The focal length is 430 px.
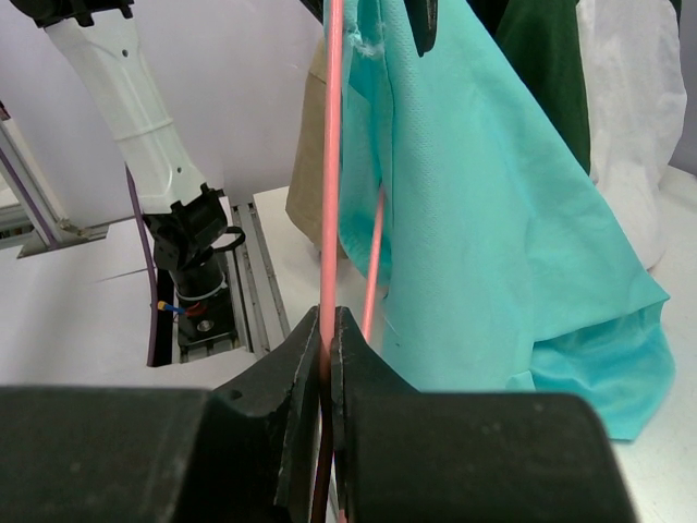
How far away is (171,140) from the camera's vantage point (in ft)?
1.484

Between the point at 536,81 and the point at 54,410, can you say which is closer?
the point at 54,410

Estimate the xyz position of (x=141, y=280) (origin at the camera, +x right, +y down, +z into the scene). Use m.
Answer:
(-0.314, 0.019, 0.640)

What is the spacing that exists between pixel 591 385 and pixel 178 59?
74.1 centimetres

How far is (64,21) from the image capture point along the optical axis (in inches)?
14.11

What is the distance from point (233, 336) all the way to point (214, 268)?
93 mm

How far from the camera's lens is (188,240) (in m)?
0.481

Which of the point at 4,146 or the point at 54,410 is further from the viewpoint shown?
the point at 4,146

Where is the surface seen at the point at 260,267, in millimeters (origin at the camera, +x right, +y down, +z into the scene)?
(-132, -1, 641)

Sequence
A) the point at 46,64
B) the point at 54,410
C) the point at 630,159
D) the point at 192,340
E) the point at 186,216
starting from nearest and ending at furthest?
the point at 54,410 → the point at 186,216 → the point at 192,340 → the point at 630,159 → the point at 46,64

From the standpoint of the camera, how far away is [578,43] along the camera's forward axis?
36.3 cm

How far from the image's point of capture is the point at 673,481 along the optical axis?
32.5 cm

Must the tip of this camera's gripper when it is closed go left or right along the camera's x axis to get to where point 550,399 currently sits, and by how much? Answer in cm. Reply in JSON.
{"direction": "right", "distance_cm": 2.3}

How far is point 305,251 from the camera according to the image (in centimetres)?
64.8

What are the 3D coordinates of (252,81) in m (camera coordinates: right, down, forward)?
(-0.170, -0.329, 0.747)

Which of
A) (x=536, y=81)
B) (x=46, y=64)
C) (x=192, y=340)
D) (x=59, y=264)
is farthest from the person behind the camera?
(x=59, y=264)

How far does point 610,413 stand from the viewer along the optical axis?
1.211 ft

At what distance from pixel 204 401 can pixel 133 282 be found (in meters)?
0.680

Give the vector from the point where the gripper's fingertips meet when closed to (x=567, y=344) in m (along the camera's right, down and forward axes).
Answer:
(0.218, 0.057, 0.259)

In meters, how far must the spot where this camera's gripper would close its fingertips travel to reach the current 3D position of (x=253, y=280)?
0.499

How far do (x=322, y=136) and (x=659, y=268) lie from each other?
1.447 ft

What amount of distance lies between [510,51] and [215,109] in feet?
1.833

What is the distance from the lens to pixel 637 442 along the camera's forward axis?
35.2cm

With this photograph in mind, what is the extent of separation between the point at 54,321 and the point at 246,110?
0.463 metres

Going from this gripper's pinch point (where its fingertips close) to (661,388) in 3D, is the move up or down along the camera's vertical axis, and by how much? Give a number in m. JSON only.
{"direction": "down", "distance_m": 0.093}

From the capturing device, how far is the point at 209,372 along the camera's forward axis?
47.3 centimetres

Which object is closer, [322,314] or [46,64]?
[322,314]
